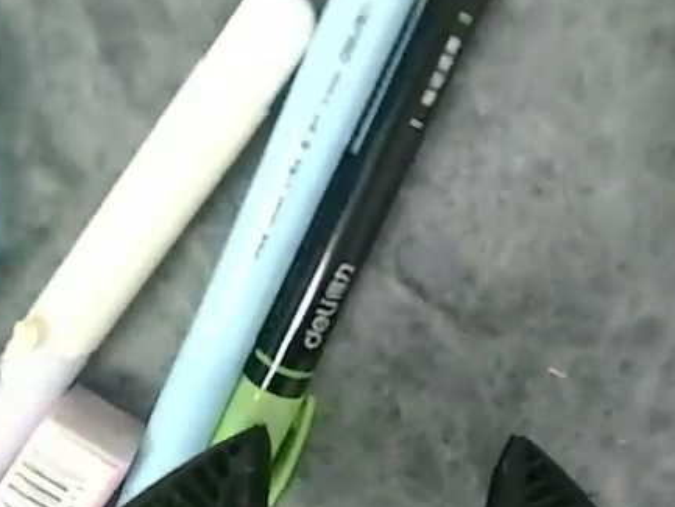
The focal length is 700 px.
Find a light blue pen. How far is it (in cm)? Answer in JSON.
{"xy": [278, 231], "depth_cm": 10.9}
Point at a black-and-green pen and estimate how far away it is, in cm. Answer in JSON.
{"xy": [387, 194], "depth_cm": 10.9}
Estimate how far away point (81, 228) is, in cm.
11.6
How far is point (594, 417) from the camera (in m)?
0.127
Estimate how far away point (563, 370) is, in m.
0.124
